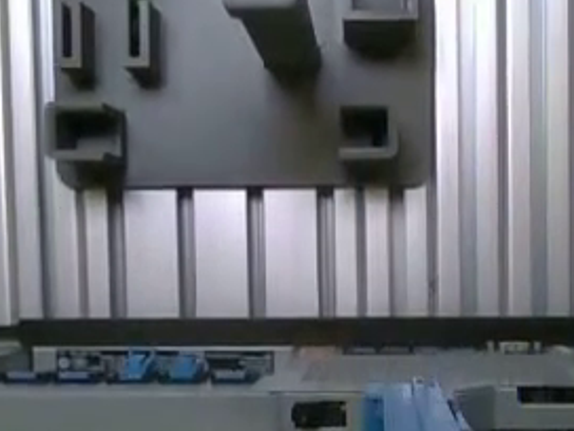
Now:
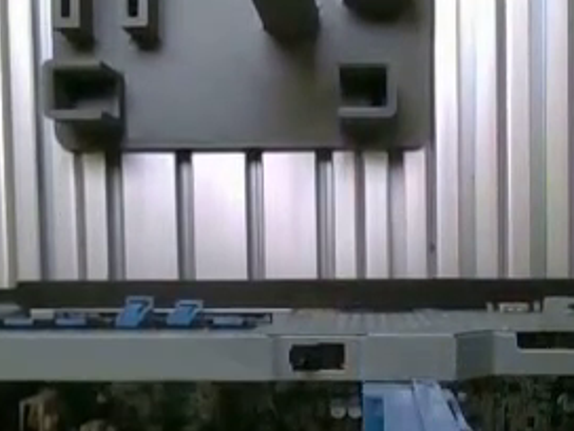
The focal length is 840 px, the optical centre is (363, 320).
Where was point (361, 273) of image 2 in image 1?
[362, 310]
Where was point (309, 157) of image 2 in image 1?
[310, 193]
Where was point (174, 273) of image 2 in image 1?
[175, 310]
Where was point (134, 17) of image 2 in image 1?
[135, 58]
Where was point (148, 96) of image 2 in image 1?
[150, 134]
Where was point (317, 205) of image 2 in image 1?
[318, 241]
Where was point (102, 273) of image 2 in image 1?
[104, 310]
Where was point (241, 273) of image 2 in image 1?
[242, 310]
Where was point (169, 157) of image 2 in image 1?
[171, 193]
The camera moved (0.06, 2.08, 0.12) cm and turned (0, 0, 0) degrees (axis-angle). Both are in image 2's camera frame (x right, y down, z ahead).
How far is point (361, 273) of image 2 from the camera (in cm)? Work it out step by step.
Same point in image 1: (362, 310)
Lens distortion: small
Without the rotation = (362, 310) rotated by (0, 0, 0) degrees = (362, 310)
Parallax in y = 310 - 273 = 37 px
Pixels from centre = 310 - 320 = -10 px
Depth = (focal length · move down - pixels from centre · move ahead) / parallax = (840 · 2.08 - (-10) · 0.12) / 37 = (1747.2 - (-1.2)) / 37 = 1748.4 / 37 = 47.3 cm
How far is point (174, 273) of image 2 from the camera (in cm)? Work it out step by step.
Same point in image 1: (175, 310)
Lens distortion: small
Without the rotation = (175, 310) rotated by (0, 0, 0) degrees = (175, 310)
Parallax in y = 310 - 273 = 37 px
Pixels from centre = 310 - 320 = -10 px
Depth = (focal length · move down - pixels from centre · move ahead) / parallax = (840 · 2.08 - (-10) · 0.12) / 37 = (1747.2 - (-1.2)) / 37 = 1748.4 / 37 = 47.3 cm
